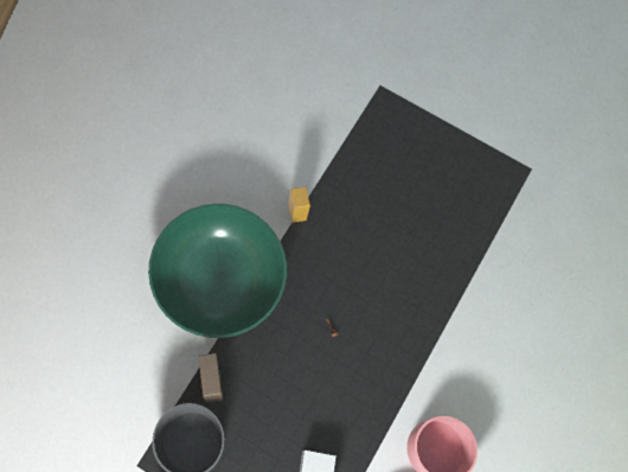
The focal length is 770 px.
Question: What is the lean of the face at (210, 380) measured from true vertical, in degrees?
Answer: 90 degrees.

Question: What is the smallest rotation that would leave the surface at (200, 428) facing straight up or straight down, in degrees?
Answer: 0 degrees.

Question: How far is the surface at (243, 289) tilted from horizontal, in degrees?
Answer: 4 degrees.

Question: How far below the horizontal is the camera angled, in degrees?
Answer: 73 degrees.

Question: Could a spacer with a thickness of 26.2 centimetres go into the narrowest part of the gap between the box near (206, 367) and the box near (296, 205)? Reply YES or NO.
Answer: NO.

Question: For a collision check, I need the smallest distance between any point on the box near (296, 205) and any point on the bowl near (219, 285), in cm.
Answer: 3.3 centimetres.

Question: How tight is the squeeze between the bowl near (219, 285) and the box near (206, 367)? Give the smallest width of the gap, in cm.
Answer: 2.2 centimetres.

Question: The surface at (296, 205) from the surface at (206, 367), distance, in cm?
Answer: 20.9 centimetres.

